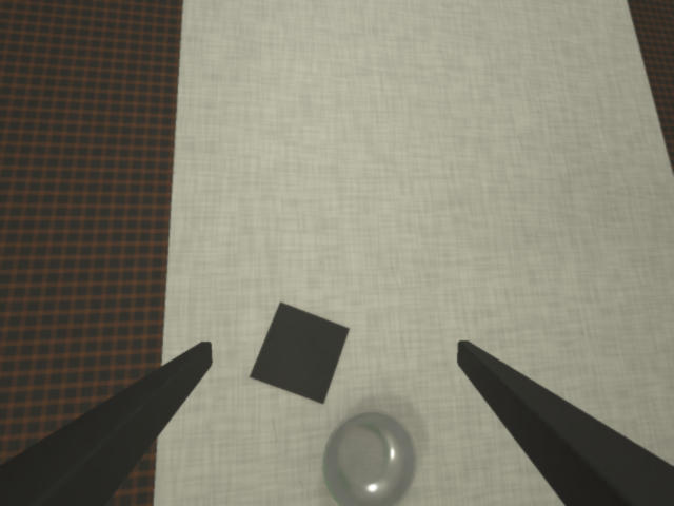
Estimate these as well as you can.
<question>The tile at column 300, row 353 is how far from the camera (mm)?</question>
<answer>roughly 380 mm</answer>
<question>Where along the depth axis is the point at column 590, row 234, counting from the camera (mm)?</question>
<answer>roughly 477 mm</answer>
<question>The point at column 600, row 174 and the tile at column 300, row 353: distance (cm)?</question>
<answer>roughly 51.7 cm</answer>
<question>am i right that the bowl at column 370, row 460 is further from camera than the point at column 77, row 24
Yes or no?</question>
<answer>no</answer>
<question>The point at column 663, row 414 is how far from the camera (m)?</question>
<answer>roughly 0.437 m</answer>
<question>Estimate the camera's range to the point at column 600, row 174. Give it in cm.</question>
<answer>roughly 50.3 cm</answer>
